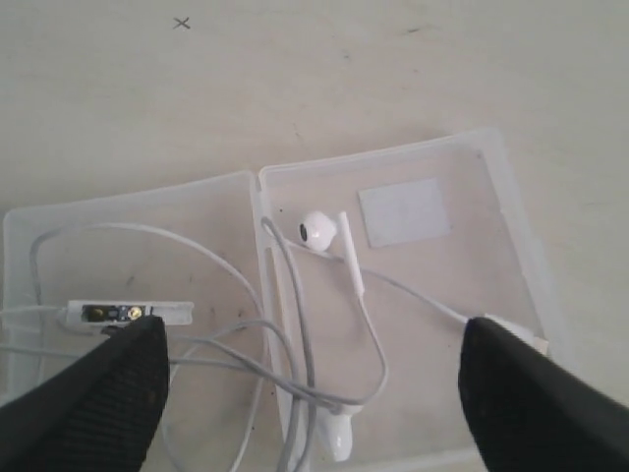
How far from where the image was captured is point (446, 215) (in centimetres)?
18.9

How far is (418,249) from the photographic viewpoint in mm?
186

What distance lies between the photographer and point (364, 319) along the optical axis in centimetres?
17.8

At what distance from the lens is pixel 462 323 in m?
0.176

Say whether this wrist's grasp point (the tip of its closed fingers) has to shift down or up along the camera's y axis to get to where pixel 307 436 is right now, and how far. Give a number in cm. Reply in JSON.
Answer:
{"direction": "down", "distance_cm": 4.2}

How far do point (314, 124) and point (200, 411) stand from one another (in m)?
0.121

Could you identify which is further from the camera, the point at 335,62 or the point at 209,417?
the point at 335,62

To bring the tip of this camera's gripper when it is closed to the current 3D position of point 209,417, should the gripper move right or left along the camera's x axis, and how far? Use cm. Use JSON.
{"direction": "left", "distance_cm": 3.5}

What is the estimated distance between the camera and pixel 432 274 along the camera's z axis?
0.597 feet

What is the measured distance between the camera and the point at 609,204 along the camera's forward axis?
7.38 inches

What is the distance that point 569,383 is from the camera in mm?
87

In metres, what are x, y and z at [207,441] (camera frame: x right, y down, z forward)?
(-0.036, 0.077, 0.167)

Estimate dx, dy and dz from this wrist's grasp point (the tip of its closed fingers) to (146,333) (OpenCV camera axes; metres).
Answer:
(-0.035, -0.007, -0.016)

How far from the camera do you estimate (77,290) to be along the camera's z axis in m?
0.186

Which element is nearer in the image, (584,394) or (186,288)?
(584,394)

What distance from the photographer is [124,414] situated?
9.5cm

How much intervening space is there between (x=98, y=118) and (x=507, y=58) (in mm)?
181

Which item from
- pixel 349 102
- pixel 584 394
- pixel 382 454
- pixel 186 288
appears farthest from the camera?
pixel 349 102

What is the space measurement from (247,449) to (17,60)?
20.2 centimetres

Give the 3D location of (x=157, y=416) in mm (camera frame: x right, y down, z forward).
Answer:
(-36, 46, 113)

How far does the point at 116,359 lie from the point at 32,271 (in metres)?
0.119

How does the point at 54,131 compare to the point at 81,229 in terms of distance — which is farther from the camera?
the point at 54,131

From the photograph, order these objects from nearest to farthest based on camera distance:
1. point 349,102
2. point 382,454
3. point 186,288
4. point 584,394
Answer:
point 584,394, point 382,454, point 186,288, point 349,102

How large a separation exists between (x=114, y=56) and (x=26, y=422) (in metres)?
0.192

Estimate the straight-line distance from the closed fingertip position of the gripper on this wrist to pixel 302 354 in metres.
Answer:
0.057

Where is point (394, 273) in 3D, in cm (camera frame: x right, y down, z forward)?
(3.1, 2.1, 18.3)

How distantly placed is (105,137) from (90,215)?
0.122ft
